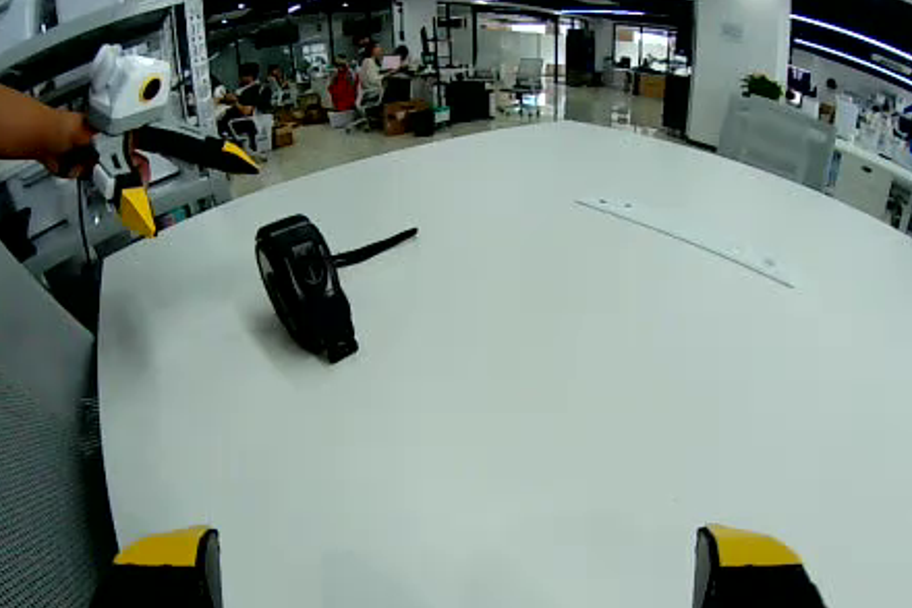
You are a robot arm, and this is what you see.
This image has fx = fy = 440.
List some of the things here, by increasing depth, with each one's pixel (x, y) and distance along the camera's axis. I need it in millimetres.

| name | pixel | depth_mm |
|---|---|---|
| black tape measure | [297, 266] | 278 |
| white ruler | [660, 220] | 494 |
| gray mesh chair | [780, 140] | 1169 |
| green potted plant | [757, 84] | 2464 |
| cardboard box | [396, 115] | 4182 |
| cardboard box | [651, 86] | 4939 |
| gray mesh chair | [529, 75] | 5045 |

